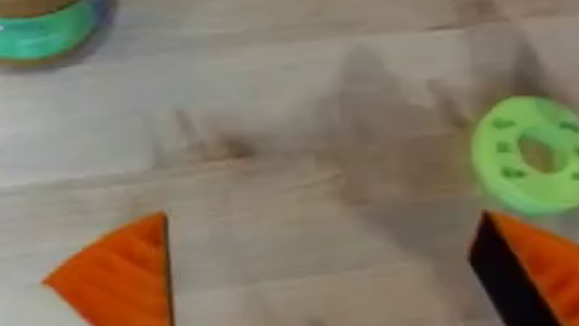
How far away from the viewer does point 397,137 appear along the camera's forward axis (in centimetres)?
49.6

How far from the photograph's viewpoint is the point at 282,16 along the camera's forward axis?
0.520 meters

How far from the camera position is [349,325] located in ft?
1.412

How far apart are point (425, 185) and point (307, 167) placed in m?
0.086

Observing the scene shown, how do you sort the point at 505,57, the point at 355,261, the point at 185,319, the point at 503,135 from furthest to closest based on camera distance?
the point at 505,57
the point at 503,135
the point at 355,261
the point at 185,319

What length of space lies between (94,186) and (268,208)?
0.121 meters

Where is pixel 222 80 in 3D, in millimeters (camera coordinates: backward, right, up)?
(-484, -51, 61)

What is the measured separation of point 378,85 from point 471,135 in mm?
77

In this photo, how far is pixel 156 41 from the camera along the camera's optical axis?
1.592ft

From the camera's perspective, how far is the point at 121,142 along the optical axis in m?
0.445

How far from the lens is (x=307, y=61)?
19.99 inches

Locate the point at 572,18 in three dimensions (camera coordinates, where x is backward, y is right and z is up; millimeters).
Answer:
(-582, 225, 115)

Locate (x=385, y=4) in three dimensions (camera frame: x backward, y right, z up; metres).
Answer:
(-0.546, 0.073, 0.125)

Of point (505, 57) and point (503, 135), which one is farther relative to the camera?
point (505, 57)

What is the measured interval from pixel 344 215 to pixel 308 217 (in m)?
0.025

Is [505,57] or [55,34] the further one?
[505,57]

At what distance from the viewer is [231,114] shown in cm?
47.4

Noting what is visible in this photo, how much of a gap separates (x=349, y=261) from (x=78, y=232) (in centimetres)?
18.4

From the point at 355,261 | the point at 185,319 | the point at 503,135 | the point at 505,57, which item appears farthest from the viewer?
the point at 505,57

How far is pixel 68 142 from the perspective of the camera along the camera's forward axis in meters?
0.436

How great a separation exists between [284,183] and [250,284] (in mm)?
78

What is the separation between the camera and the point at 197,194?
1.452 ft
